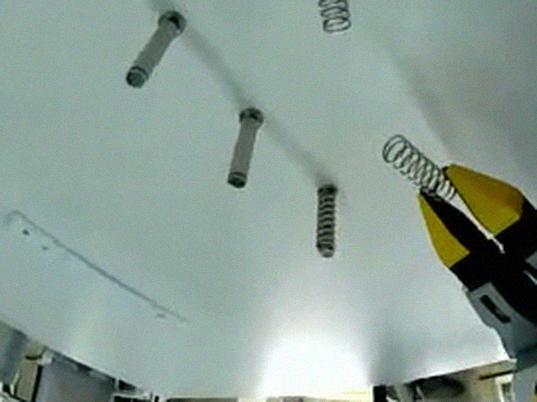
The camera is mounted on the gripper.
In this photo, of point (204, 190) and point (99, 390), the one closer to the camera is point (204, 190).
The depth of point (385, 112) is 26.5 centimeters.
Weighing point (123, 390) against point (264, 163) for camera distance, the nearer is point (264, 163).
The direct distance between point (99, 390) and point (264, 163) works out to 248.1 centimeters.
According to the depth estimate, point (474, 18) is 20.0 centimeters from the camera.
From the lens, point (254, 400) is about 372.7 centimeters away.
